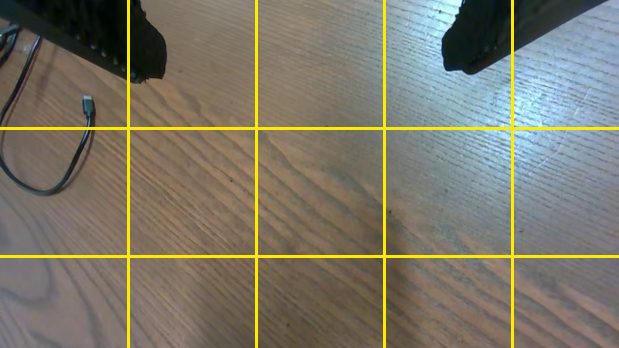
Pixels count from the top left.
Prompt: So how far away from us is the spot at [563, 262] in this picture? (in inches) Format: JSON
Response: {"result_in": 7.2}

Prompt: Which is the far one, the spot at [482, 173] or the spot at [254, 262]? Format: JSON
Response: {"result": "spot at [254, 262]"}

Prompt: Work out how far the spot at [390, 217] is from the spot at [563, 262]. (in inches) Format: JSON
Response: {"result_in": 4.0}

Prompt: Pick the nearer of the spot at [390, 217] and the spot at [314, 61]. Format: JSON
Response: {"result": "spot at [390, 217]"}

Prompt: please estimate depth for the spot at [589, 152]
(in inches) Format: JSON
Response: {"result_in": 7.5}

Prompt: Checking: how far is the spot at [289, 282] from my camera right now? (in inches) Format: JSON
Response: {"result_in": 9.2}

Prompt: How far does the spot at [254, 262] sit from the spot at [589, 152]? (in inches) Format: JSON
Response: {"result_in": 9.3}

